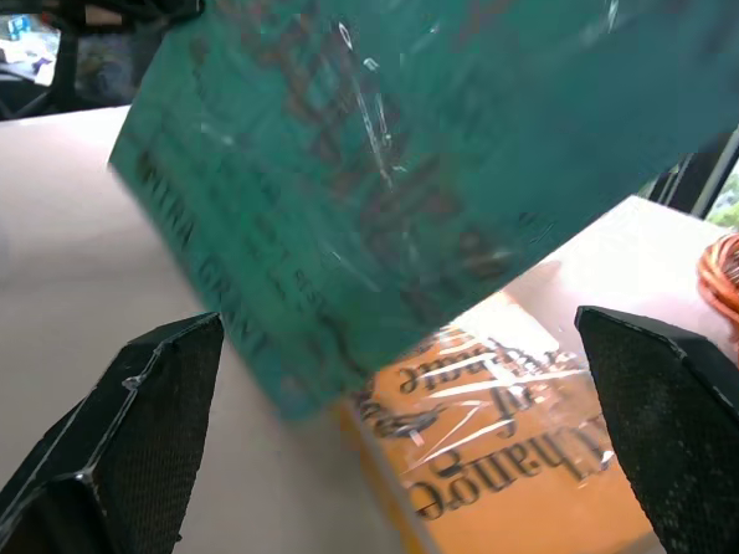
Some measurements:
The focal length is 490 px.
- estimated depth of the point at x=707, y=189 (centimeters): 79.2
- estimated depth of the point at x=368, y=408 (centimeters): 23.3
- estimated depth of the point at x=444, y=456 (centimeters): 22.0
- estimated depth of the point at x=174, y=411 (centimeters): 7.5
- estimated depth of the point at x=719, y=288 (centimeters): 31.4
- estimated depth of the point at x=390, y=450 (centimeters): 21.7
